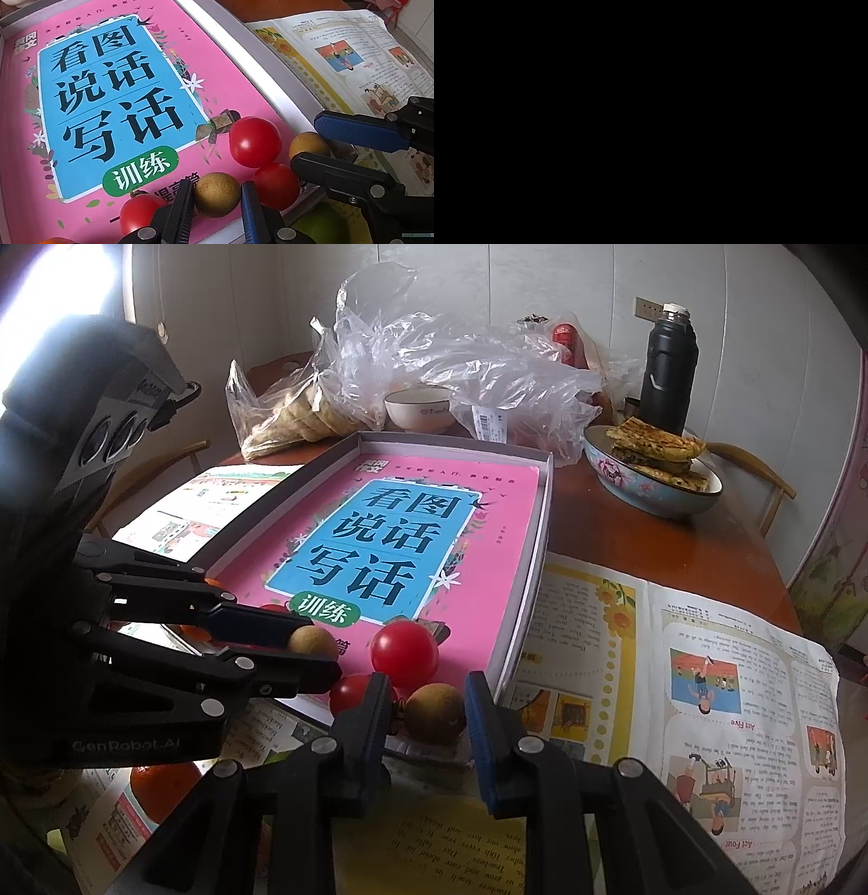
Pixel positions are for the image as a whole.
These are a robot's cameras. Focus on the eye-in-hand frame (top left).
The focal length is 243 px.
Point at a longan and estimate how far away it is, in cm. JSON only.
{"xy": [216, 194], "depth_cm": 11.4}
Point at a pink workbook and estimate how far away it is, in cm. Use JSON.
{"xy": [20, 112], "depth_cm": 15.2}
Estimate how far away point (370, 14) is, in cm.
36.1
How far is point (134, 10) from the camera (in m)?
0.238
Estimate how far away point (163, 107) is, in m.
0.173
